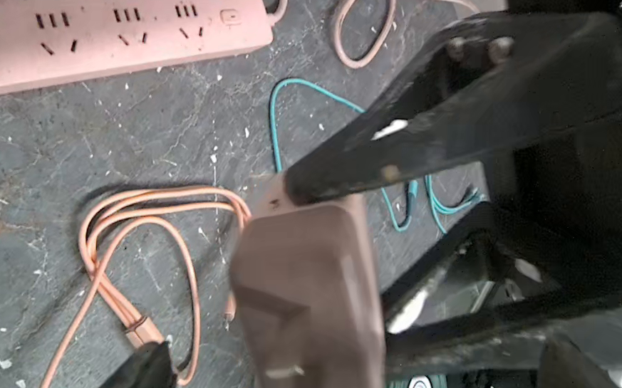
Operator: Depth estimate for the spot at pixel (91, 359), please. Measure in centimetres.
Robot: 29.2 centimetres
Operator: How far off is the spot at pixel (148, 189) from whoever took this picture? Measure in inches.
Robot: 12.4 inches
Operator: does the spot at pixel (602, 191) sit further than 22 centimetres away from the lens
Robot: no
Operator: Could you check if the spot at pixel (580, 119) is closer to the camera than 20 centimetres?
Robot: yes
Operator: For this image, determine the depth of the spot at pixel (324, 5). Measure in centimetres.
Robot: 46.6 centimetres
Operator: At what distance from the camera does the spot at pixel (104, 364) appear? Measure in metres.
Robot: 0.297 metres
